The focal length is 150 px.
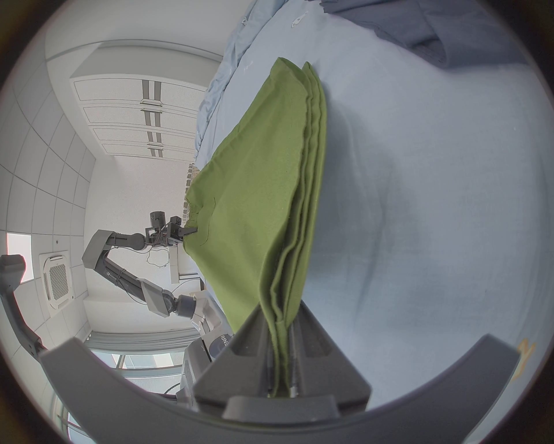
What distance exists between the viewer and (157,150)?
175.0 cm

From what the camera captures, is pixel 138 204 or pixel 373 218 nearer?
pixel 373 218

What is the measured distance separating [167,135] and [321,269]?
90.01 inches

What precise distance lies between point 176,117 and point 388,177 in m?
1.977

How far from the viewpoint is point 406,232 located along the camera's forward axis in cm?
6.3

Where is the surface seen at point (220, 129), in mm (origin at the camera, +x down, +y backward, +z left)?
(-334, -463, 201)

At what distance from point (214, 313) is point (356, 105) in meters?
0.524

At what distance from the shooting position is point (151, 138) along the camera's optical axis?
145.6 centimetres

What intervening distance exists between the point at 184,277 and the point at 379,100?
3956 millimetres

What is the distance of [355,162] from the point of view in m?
0.089

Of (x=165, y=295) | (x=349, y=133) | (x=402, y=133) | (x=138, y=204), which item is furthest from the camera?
(x=138, y=204)

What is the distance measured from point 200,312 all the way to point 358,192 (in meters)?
0.572

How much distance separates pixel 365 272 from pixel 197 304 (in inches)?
22.48

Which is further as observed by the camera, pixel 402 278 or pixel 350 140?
pixel 350 140

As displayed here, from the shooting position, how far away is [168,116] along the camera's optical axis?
1.178 meters

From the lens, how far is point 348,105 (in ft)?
0.297

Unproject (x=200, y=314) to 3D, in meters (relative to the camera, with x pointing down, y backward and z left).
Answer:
(0.312, -0.431, 0.258)

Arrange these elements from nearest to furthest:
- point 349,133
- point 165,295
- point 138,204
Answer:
point 349,133, point 165,295, point 138,204

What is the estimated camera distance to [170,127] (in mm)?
1361

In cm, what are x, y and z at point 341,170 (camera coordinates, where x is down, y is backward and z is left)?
(-3.7, -9.9, -4.7)

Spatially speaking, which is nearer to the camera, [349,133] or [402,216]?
[402,216]

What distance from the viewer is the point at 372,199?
0.080 meters

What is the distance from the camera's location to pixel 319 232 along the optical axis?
11.4cm
